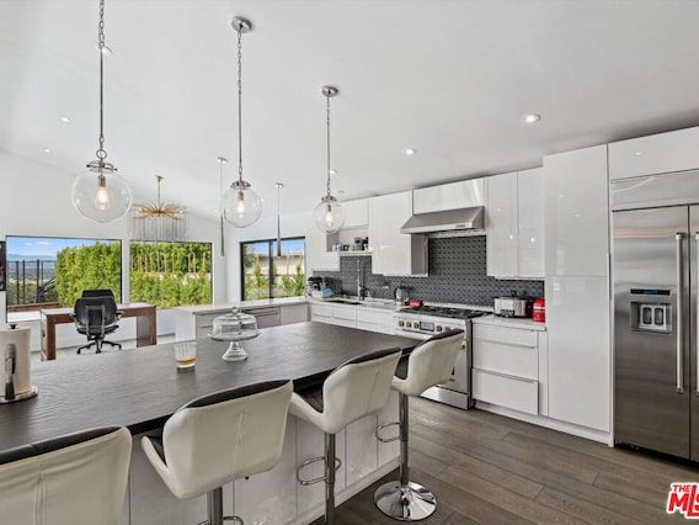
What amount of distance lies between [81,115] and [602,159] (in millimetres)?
5287

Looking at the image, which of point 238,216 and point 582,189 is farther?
point 582,189

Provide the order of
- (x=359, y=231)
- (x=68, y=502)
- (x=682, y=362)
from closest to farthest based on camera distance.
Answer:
(x=68, y=502)
(x=682, y=362)
(x=359, y=231)

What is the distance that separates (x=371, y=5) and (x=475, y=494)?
303cm

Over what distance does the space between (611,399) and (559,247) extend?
50.1 inches

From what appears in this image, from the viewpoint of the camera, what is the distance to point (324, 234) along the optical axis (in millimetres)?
5932

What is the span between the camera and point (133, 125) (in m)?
4.15

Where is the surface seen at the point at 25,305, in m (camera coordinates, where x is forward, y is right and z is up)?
(5.87, -5.41, -0.71)

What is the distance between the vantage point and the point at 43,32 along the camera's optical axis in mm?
2789

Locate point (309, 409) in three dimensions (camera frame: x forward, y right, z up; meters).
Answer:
(1.74, -0.19, -0.70)

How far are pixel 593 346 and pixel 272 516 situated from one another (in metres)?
2.74

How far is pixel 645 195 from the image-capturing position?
2.86 m

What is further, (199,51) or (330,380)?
(199,51)

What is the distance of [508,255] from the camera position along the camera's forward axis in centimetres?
377

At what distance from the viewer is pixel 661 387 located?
280cm

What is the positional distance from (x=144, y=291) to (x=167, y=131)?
4.08m

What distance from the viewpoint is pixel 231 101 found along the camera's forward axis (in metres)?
3.43

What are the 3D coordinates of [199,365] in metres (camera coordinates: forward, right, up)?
(2.04, -0.85, -0.58)

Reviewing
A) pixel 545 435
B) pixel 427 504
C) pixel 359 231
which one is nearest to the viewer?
pixel 427 504

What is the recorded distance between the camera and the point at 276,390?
134 cm

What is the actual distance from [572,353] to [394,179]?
8.73 ft

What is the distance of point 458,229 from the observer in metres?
4.11
